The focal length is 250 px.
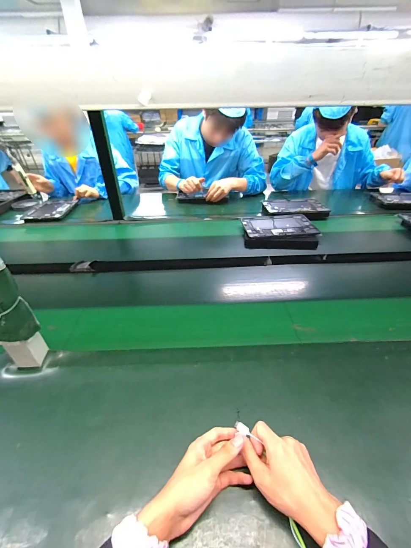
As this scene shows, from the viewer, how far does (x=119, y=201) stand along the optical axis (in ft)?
3.24

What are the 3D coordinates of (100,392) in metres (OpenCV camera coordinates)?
(-0.186, 0.209, 0.445)

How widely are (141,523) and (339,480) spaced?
0.868ft

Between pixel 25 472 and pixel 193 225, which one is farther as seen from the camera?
pixel 193 225

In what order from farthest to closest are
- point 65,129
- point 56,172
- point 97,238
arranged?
point 56,172, point 65,129, point 97,238

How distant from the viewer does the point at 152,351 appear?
19.97 inches

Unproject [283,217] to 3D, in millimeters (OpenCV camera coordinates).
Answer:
(304, -219, 977)

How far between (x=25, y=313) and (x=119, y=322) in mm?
188

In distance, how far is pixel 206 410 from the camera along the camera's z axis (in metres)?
0.42

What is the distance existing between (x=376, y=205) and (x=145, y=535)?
50.52 inches

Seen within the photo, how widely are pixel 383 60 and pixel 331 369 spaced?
0.45 meters

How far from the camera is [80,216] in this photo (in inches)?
46.84

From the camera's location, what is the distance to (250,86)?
0.28 m

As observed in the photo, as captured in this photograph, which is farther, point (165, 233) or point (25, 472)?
point (165, 233)

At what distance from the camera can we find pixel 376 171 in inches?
49.22

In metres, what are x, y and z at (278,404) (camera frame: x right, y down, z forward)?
(0.123, 0.217, 0.421)

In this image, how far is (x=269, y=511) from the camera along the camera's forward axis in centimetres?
32.3

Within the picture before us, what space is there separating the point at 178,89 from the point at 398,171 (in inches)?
48.12

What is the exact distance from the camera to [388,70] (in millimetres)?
264

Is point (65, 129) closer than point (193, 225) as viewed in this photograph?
No

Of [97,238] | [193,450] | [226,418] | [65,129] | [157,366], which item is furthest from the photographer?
[65,129]

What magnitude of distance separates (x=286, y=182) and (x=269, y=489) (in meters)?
1.25

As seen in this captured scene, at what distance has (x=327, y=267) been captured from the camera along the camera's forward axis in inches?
30.31
